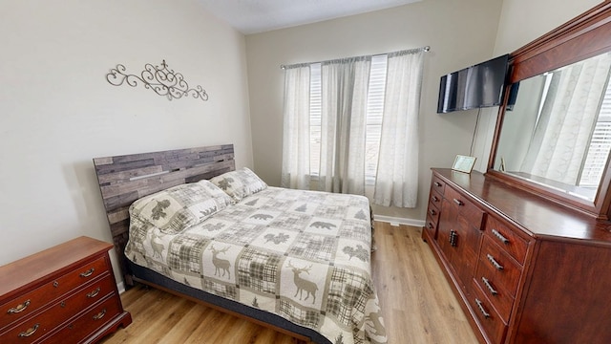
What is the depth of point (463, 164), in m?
2.242
